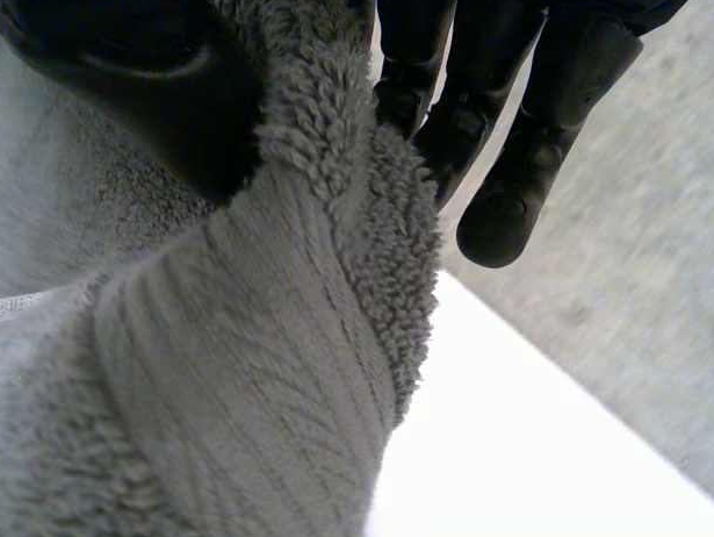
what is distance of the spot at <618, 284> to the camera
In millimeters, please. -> I'd estimate 552 mm.
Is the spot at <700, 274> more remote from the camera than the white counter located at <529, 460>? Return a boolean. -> True
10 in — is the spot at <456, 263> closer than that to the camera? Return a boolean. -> False
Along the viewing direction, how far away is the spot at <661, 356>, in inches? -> Its depth is about 20.9 in.
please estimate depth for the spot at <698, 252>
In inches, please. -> The camera is 19.7 in from the spot at <698, 252>.
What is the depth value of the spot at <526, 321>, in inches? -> Somewhere near 24.6 in.
